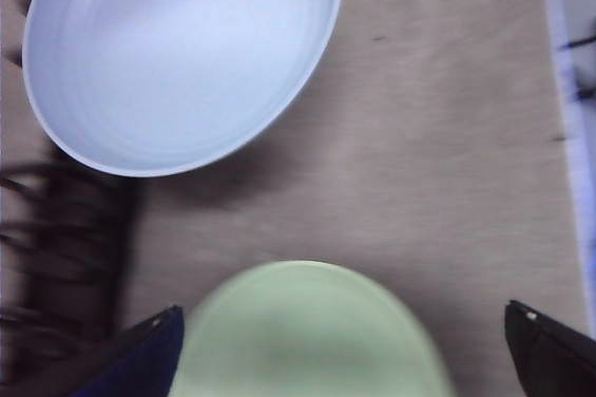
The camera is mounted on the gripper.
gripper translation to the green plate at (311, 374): Left: 2 centimeters, then down: 14 centimeters, then forward: 16 centimeters
